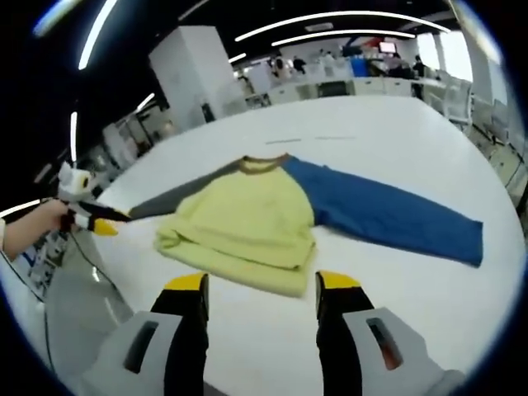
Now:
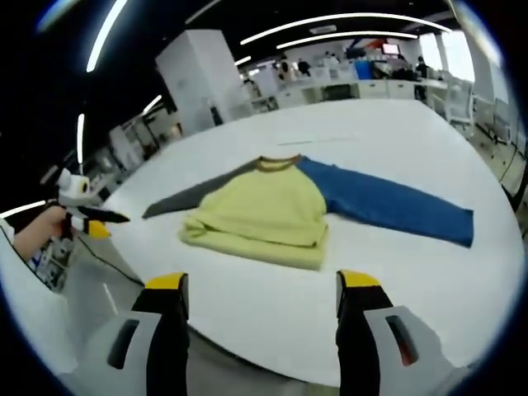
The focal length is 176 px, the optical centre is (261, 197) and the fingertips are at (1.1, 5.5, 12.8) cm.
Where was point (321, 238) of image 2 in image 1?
[305, 259]
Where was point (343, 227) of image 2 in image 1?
[334, 243]
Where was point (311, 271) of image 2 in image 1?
[292, 298]
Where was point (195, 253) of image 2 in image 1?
[168, 266]
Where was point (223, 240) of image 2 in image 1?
[197, 254]
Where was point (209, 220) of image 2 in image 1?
[183, 229]
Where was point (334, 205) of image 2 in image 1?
[324, 216]
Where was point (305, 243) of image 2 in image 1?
[287, 265]
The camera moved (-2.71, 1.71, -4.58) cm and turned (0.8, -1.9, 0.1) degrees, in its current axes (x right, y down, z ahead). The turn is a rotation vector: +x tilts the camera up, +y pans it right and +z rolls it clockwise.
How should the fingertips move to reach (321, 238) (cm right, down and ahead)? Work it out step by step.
Same point in image 1: (305, 259)
Lens distortion: small
Without the rotation = (305, 259) rotated by (-0.8, 1.9, -0.1) degrees = (312, 262)
Disparity in y = 262 − 238 = 24 px
Pixels from centre = 262 − 197 = 65 px
Depth = (focal length × move down − pixels from centre × move ahead) / disparity = (176 × 1.71 − 65 × (-4.58)) / 24 = (300.96 − (-297.7)) / 24 = 598.66 / 24 = 24.9 cm
Right of the camera ≈ 9.0 cm
Down from the camera ≈ 6.1 cm
Offset = (right, down, depth) − fingertips = (9.0, 6.1, 24.9) − (1.1, 5.5, 12.8) = (7.9, 0.6, 12.1) cm
Would closing now pinch that exact spot? no
